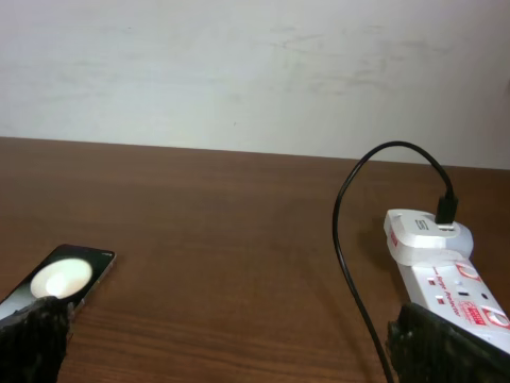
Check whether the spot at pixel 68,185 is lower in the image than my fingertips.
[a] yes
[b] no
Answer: [b] no
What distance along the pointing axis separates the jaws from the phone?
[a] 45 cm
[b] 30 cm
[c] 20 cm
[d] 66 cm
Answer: [c] 20 cm
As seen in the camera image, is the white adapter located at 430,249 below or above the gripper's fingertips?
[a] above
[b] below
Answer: [a] above
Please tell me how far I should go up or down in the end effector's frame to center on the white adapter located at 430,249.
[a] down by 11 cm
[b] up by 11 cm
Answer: [a] down by 11 cm
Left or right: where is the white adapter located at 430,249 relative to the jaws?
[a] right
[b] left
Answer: [a] right
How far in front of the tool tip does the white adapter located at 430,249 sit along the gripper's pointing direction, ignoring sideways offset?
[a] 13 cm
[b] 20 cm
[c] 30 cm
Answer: [b] 20 cm
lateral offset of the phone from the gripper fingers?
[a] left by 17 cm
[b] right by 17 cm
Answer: [a] left by 17 cm
